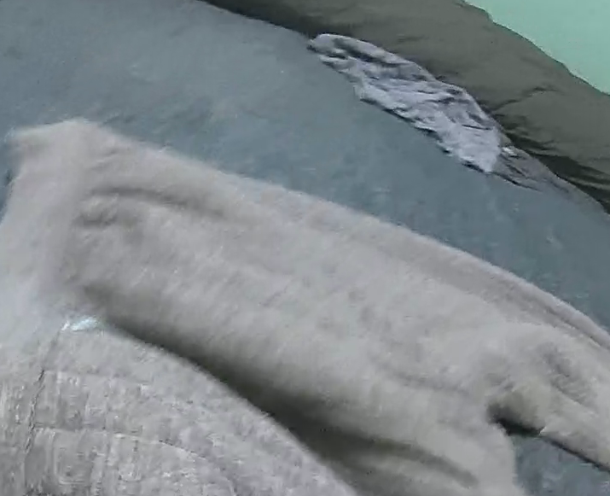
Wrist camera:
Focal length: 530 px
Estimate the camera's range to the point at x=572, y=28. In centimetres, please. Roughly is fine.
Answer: 104 cm
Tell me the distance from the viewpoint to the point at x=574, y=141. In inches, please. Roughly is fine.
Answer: 35 in
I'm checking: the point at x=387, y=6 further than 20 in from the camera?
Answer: Yes
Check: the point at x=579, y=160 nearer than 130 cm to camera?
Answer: Yes
